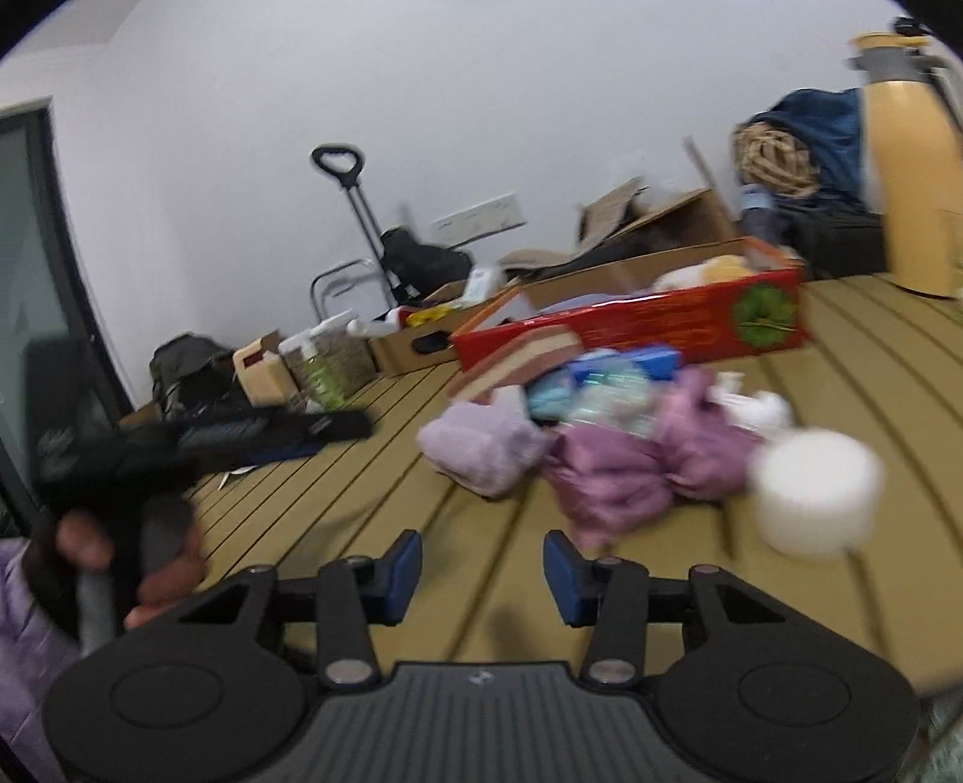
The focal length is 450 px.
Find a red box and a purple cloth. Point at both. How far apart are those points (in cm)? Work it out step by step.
Red box: at (747, 316), depth ≈ 30.7 cm
Purple cloth: at (606, 479), depth ≈ 19.4 cm
Gap across the image ≈ 19.5 cm
Depth gap = 30.7 - 19.4 = 11.3 cm
Straight-line distance = sqrt(gap across the image^2 + depth gap^2) = sqrt(19.5^2 + 11.3^2) = 22.5 cm
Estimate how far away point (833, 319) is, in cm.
32.4
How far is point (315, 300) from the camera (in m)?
1.37
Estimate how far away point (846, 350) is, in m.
0.27
